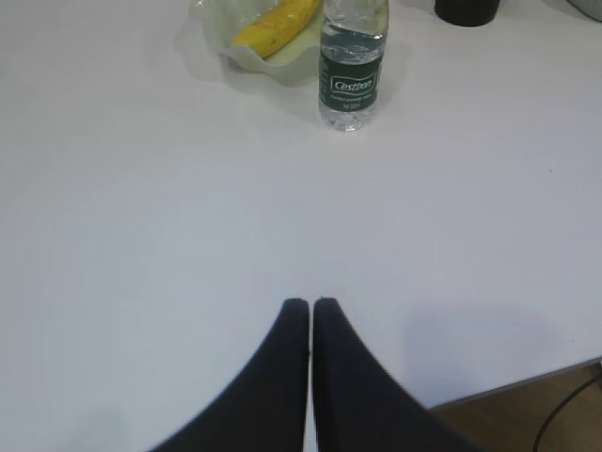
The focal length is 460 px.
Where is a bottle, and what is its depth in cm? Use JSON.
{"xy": [356, 24], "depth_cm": 40.2}
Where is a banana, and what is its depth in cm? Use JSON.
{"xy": [280, 24], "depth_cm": 54.3}
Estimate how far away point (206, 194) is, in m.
0.436
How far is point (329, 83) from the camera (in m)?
0.450
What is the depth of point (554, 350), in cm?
34.6
